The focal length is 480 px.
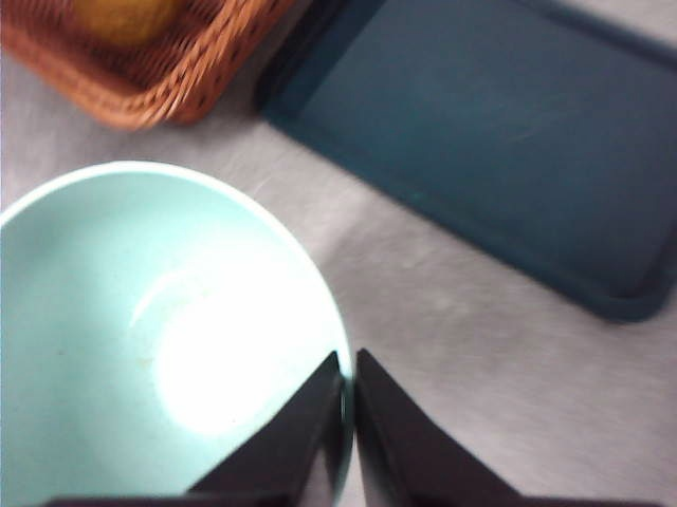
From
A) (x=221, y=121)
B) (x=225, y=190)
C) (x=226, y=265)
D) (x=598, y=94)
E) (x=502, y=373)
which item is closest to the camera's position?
(x=225, y=190)

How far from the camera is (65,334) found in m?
0.161

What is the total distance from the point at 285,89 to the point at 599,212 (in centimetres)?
20.2

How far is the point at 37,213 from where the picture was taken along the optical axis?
0.138 m

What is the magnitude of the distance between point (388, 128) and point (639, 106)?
14.3 cm

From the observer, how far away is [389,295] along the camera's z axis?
0.885 feet

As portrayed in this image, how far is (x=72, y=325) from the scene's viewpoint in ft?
0.534

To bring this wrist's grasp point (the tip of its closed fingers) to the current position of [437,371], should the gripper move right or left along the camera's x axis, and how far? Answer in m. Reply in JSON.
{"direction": "right", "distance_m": 0.048}

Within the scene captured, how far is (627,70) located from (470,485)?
0.293m

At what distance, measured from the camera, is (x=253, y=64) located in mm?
320

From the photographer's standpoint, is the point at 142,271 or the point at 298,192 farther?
the point at 298,192

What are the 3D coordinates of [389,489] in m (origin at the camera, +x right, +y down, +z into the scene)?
(0.007, 0.039, 0.078)

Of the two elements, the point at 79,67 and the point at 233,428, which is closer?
the point at 233,428

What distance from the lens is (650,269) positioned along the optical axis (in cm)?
25.0

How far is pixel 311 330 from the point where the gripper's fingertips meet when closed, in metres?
0.034

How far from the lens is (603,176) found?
0.266m

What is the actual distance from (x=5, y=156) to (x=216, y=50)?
0.615ft

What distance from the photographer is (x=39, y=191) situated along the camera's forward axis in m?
0.133

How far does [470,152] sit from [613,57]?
0.334 ft

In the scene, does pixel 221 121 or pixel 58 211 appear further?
pixel 221 121

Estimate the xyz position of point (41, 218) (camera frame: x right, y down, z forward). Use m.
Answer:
(-0.089, -0.010, 0.140)

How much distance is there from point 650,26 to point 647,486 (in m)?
0.259

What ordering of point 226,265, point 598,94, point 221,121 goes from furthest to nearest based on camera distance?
point 221,121 → point 598,94 → point 226,265

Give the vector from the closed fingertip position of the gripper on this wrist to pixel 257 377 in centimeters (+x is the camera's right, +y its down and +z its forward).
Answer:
(-3.3, 1.5, 4.7)

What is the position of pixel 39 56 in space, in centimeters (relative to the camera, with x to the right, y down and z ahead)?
(-17.3, -11.0, 26.9)

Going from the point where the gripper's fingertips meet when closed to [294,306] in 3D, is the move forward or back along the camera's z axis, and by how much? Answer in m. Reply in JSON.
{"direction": "forward", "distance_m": 0.035}

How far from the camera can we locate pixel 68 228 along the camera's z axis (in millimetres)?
148
